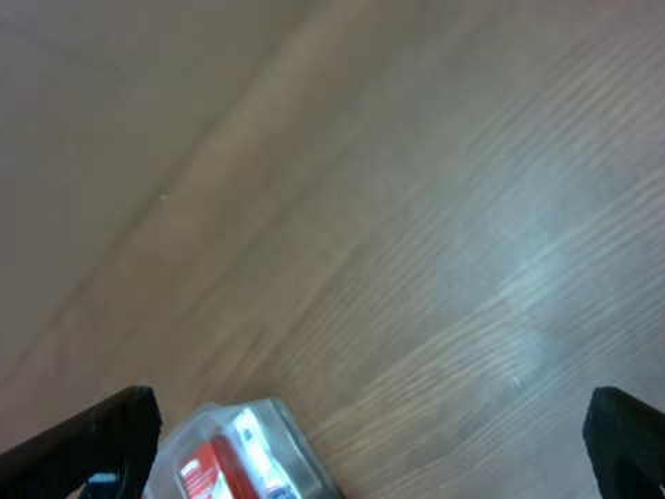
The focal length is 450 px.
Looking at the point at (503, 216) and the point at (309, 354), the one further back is the point at (309, 354).
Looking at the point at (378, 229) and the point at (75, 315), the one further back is the point at (75, 315).
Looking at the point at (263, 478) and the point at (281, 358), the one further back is the point at (281, 358).
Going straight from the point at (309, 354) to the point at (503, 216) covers 9.6 in.
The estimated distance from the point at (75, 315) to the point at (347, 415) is 18.8 in.
